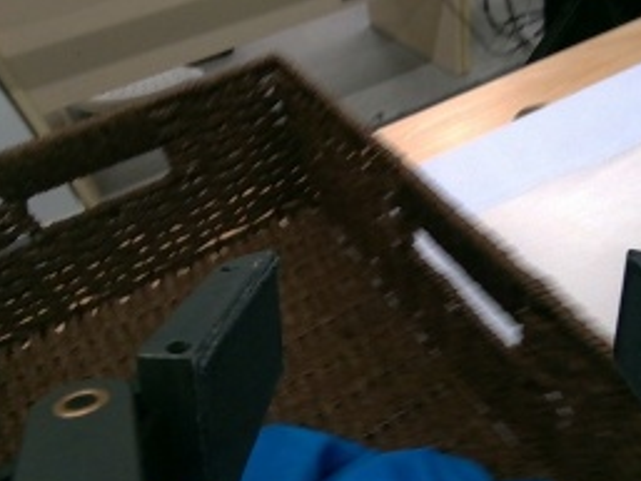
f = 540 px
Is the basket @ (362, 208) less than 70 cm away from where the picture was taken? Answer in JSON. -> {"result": true}
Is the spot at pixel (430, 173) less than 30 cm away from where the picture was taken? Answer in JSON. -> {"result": false}
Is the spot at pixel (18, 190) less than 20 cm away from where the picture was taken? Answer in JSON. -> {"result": false}
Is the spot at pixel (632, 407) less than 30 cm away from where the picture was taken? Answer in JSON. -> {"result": true}
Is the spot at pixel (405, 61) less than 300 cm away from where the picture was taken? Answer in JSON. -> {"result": true}
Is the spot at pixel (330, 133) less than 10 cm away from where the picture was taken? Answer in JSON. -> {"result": false}
